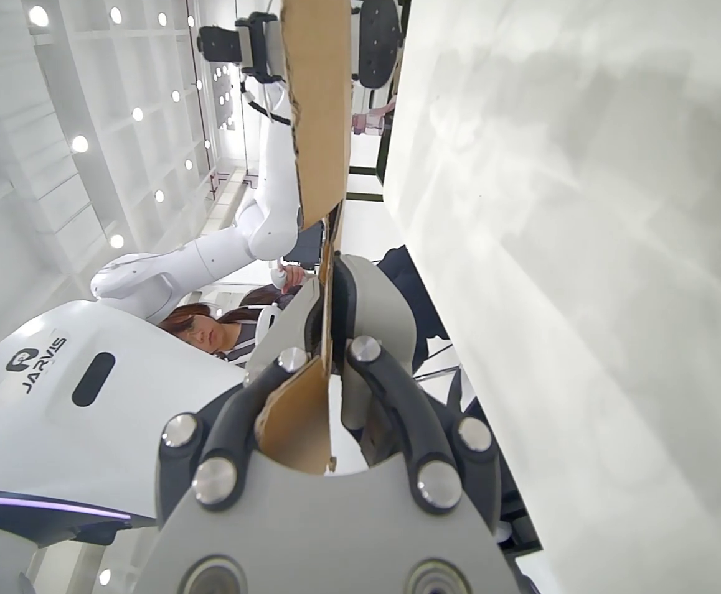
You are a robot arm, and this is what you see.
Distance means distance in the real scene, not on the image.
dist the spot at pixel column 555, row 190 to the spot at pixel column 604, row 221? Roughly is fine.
5 centimetres
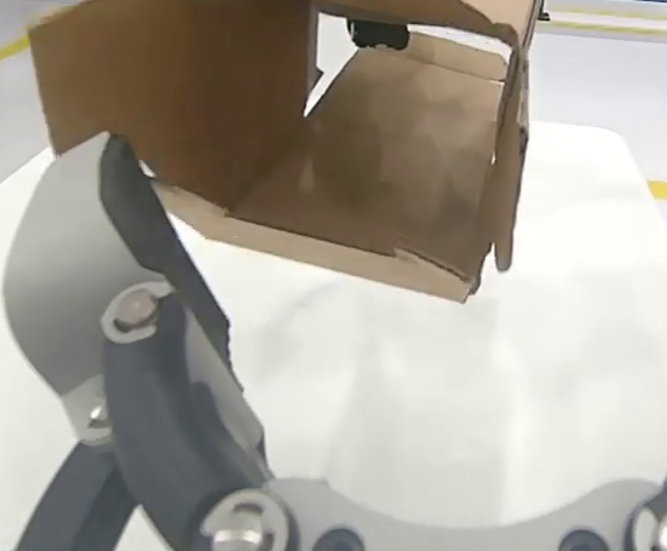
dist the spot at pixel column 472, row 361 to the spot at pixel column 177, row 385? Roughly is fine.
33 centimetres
